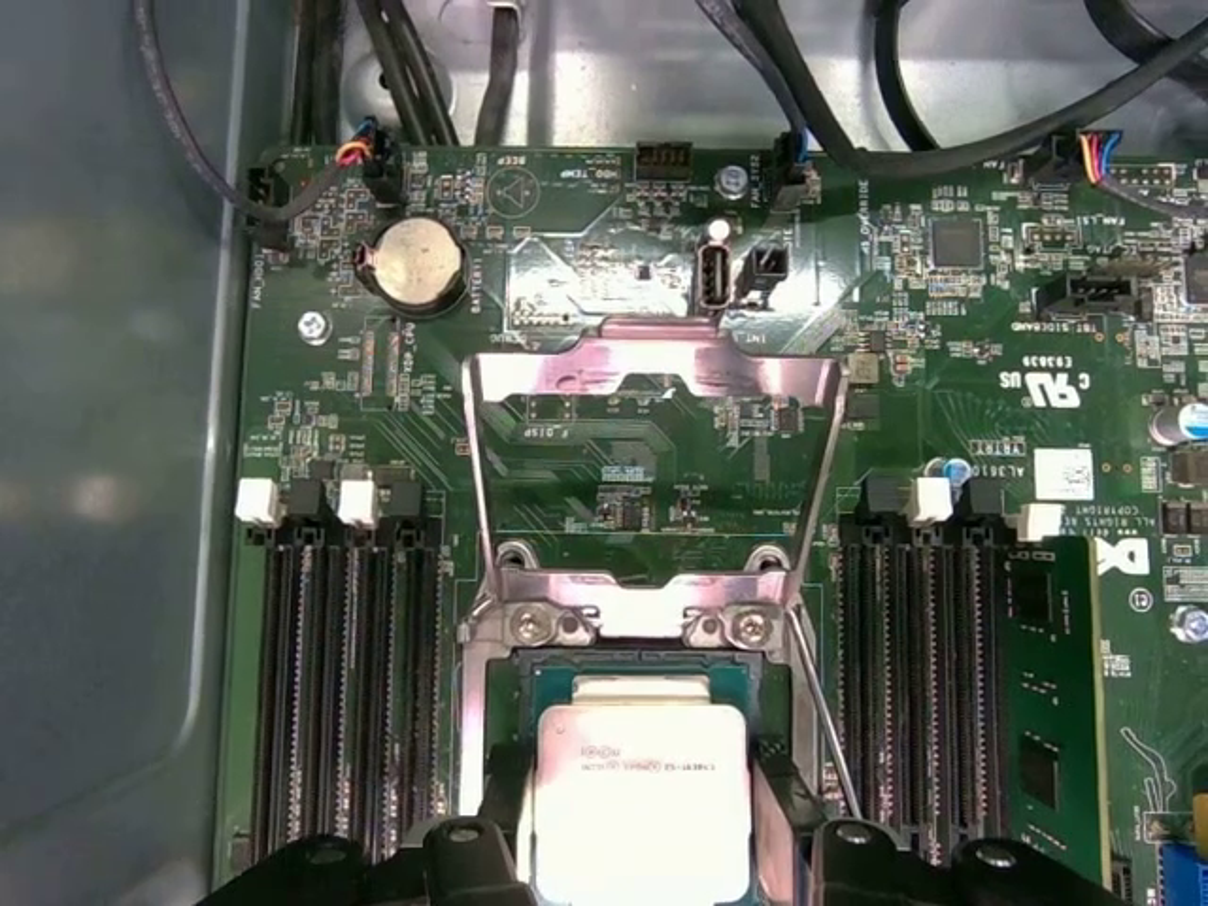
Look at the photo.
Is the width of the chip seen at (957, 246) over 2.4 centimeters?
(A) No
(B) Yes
A
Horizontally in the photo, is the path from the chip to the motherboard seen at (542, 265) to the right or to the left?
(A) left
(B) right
A
